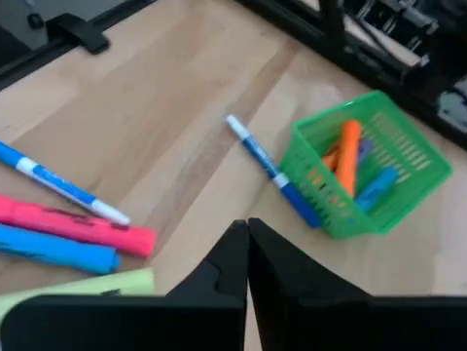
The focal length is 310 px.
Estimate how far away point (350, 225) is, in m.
0.26
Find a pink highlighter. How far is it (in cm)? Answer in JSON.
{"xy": [60, 223], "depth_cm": 20.1}
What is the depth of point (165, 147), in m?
0.28
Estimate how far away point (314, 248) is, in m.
0.27
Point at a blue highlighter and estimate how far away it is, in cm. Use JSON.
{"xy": [8, 242], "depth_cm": 18.7}
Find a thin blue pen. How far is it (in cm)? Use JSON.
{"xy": [42, 175], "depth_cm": 22.0}
